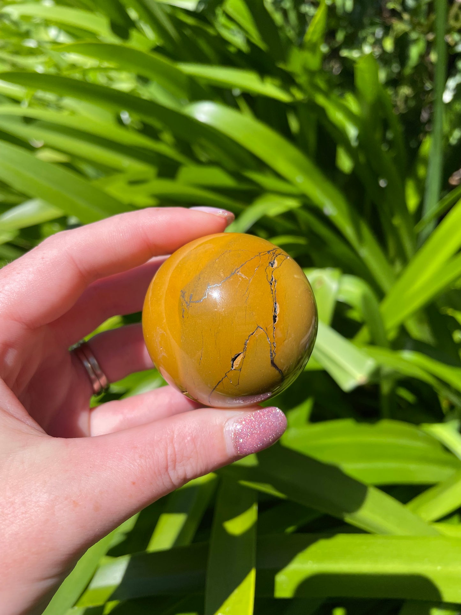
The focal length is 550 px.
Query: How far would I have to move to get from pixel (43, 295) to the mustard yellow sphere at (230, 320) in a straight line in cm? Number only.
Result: 6.6
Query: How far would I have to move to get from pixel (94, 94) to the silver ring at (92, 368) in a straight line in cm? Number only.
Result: 10.8
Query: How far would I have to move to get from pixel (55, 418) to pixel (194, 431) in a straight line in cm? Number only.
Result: 7.1
